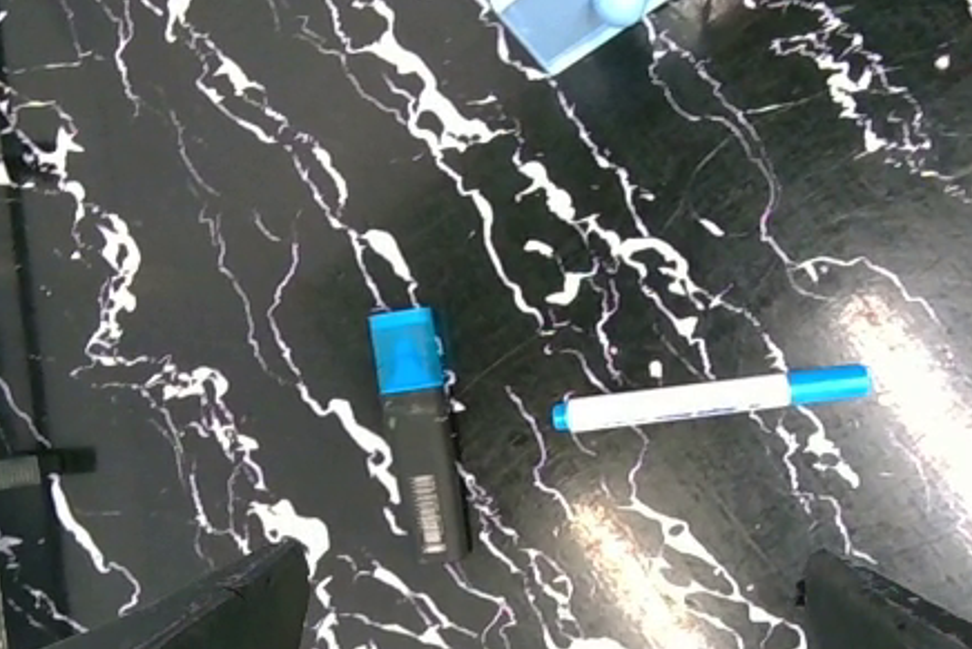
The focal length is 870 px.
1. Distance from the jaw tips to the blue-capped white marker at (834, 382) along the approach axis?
0.152 m
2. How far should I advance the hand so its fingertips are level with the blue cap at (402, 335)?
0.179 m
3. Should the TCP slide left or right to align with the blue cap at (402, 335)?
Left
